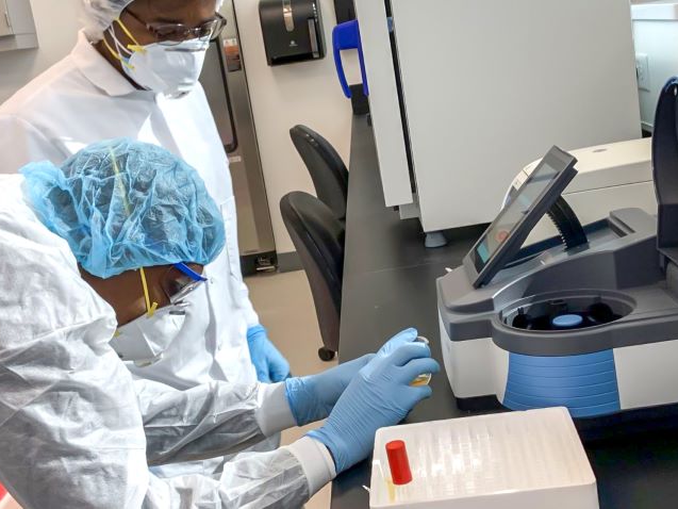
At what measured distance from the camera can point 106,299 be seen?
113 centimetres

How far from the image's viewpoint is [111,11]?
5.17 feet

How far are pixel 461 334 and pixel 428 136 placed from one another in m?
0.66

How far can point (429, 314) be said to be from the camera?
1.32 m

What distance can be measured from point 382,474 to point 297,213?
4.35ft

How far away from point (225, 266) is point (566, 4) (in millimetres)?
891

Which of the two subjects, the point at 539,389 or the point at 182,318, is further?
the point at 182,318

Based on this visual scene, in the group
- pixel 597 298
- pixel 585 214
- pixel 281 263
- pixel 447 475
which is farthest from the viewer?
pixel 281 263

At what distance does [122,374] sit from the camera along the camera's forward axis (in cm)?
93

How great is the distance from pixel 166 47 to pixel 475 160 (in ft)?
2.12

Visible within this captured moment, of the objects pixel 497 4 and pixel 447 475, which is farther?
pixel 497 4

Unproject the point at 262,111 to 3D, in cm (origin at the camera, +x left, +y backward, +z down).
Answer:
(39, -419, -73)

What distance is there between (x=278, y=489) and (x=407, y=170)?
731 mm

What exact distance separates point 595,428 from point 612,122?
795 millimetres

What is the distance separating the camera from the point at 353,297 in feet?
4.82

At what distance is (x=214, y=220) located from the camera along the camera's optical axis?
1223 mm

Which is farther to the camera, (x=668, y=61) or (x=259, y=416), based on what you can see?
(x=668, y=61)

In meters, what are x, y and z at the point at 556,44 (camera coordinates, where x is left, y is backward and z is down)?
(-0.39, -1.45, -0.37)

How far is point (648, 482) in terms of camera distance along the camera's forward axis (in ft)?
2.53

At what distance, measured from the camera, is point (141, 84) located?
66.0 inches

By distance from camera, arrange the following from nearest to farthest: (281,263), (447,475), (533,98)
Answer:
(447,475) < (533,98) < (281,263)

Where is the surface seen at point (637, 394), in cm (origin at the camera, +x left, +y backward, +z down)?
(-30, -82, 14)

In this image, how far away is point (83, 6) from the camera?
1.64m
